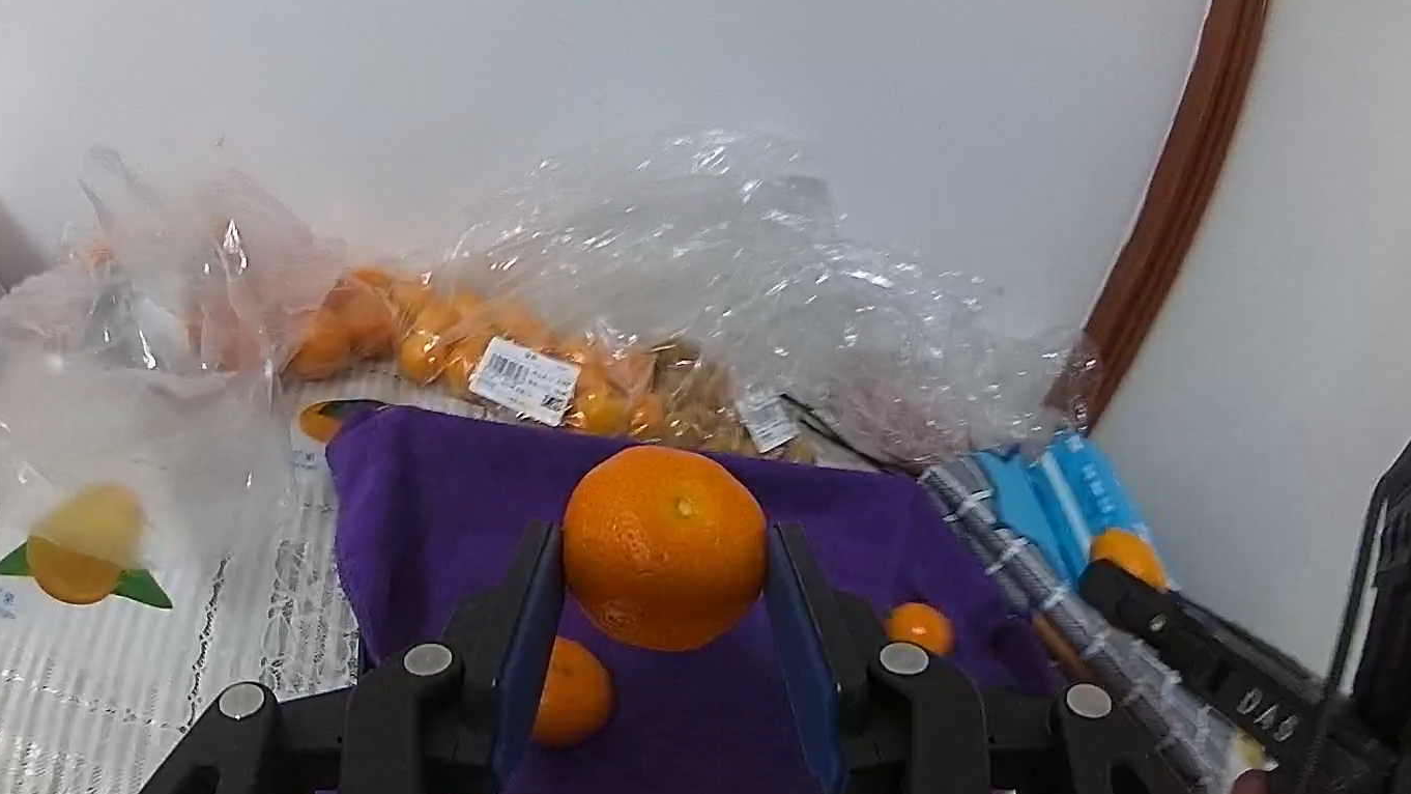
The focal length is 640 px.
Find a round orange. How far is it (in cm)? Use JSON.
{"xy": [663, 546], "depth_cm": 10.8}
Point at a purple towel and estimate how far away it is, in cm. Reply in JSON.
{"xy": [673, 777], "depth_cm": 20.4}
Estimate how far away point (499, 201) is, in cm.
39.0
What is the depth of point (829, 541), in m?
0.357
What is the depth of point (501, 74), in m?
0.366
